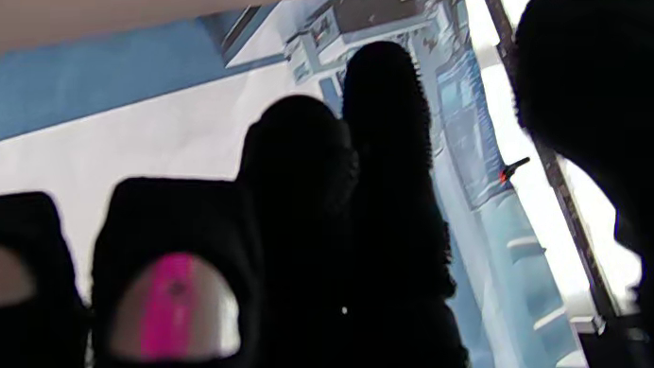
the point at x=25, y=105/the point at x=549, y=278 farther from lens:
The point at x=549, y=278
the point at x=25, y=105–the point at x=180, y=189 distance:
0.497 m
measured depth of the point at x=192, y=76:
0.617 m
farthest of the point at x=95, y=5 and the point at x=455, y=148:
The point at x=455, y=148
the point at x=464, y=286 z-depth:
1.040 m
